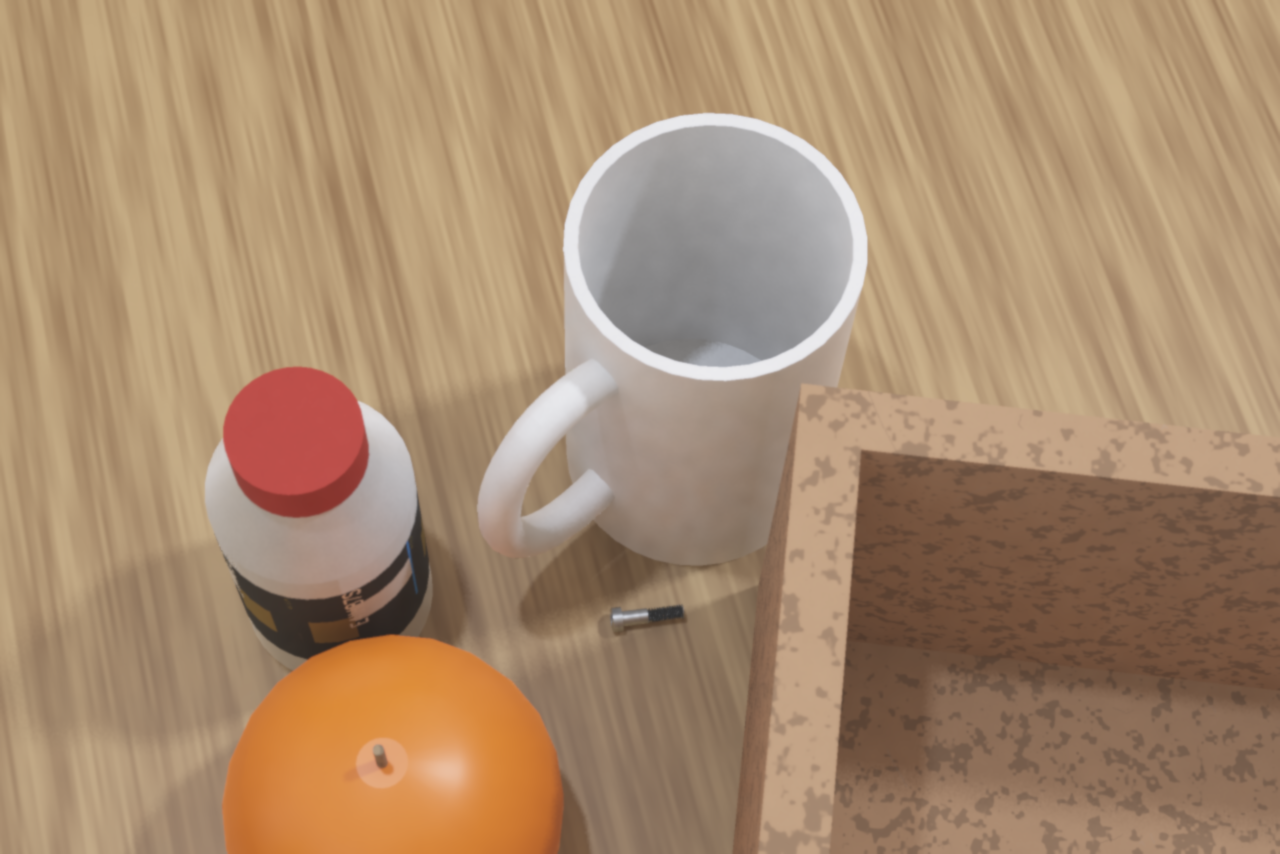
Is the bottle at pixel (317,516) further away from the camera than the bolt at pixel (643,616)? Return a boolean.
False
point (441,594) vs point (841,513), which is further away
point (441,594)
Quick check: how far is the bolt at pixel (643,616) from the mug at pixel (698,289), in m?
0.084
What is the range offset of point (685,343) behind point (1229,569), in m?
0.103
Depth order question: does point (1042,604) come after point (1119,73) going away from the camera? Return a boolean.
False
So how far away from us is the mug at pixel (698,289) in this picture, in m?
0.564
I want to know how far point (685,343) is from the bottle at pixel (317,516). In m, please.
0.144
